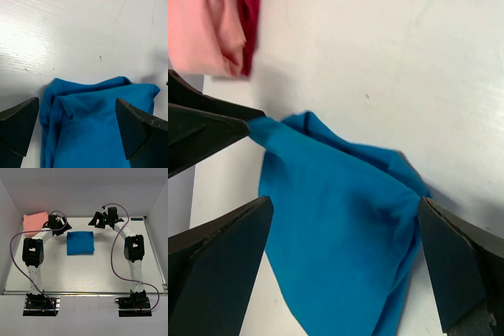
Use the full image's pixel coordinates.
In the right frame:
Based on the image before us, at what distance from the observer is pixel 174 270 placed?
2.82 inches

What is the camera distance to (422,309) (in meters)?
0.217

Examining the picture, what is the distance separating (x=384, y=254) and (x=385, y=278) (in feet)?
0.089

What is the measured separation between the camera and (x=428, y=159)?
0.688 ft

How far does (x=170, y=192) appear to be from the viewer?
29.72 inches

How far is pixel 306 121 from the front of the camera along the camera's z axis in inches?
13.05

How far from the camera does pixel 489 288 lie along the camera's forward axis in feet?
0.221

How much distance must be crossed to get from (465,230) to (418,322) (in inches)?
6.68

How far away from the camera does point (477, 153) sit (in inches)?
7.13

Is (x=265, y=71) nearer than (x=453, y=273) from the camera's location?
No

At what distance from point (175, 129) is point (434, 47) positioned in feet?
0.725

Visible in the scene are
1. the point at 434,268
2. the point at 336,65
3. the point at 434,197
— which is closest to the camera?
the point at 434,268

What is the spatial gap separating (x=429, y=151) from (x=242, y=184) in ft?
1.218

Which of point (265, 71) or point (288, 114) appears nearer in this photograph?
point (288, 114)

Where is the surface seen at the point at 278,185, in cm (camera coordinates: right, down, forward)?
(-6.6, 2.0, 32.1)

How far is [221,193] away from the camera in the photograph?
1.891 feet

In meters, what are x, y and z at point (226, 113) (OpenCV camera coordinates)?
(-0.128, -0.064, 0.332)
